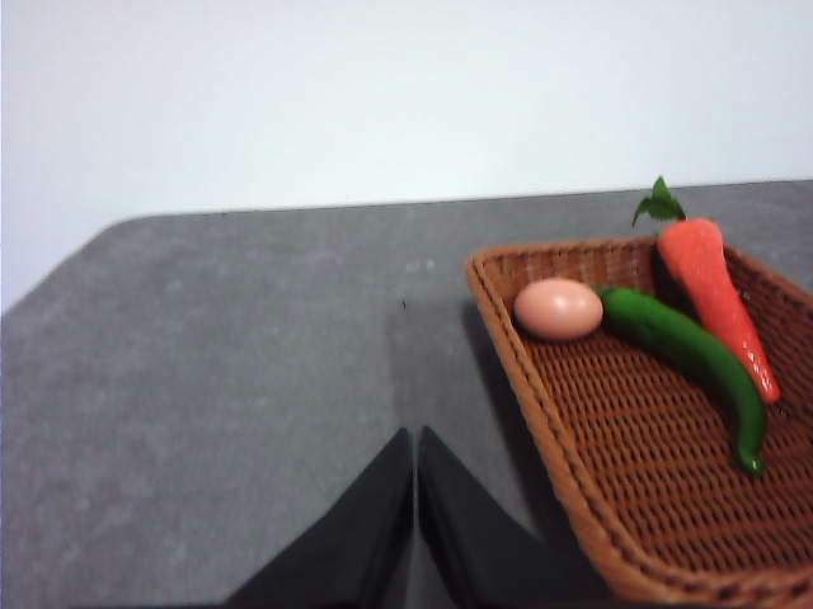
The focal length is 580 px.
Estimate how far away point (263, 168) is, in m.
0.714
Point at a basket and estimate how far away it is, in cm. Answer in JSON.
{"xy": [610, 433], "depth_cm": 32.3}
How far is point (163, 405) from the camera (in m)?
0.377
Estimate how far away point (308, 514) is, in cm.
29.3
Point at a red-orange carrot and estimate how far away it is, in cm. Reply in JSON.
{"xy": [718, 298], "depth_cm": 37.2}
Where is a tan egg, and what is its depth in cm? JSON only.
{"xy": [559, 310], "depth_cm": 38.9}
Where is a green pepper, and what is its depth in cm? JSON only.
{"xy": [694, 355], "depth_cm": 35.0}
